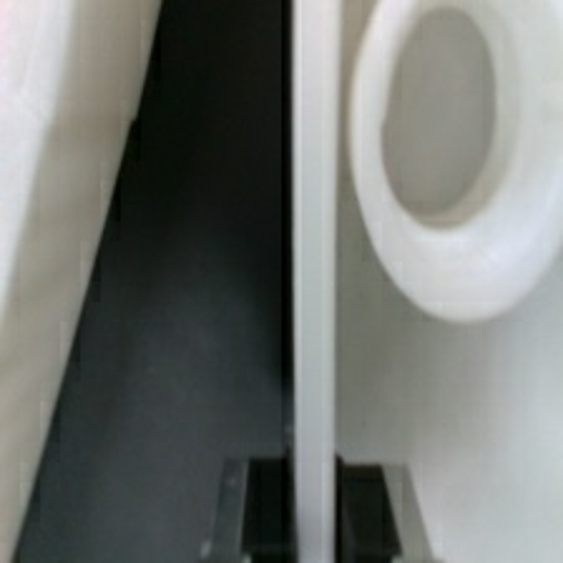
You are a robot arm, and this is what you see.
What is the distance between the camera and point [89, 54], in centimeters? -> roughly 7.7 cm
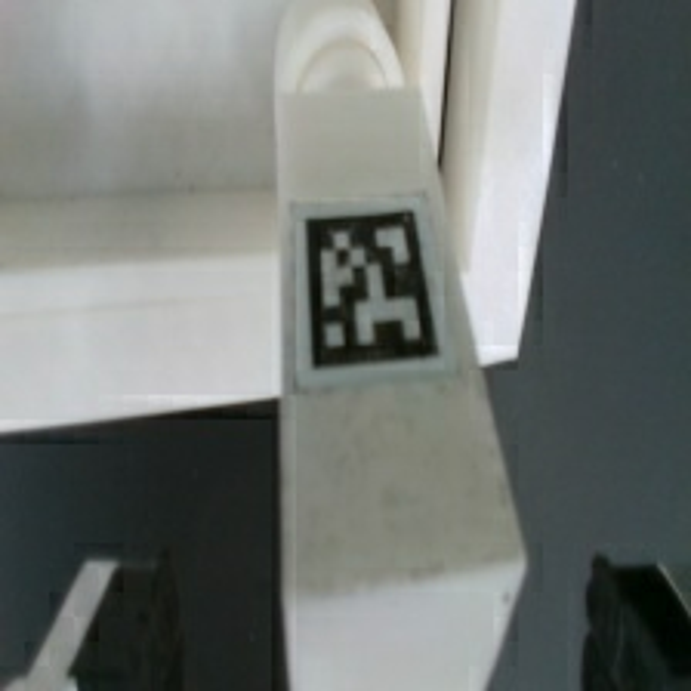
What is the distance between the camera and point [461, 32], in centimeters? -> roughly 13.3 cm
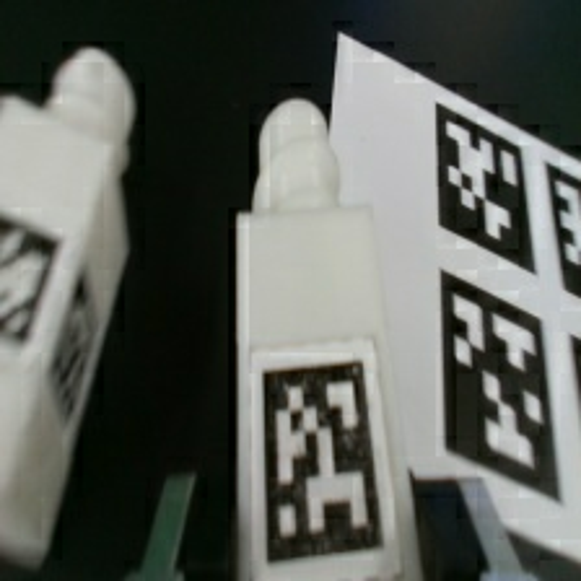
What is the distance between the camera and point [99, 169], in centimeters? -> roughly 11.5 cm
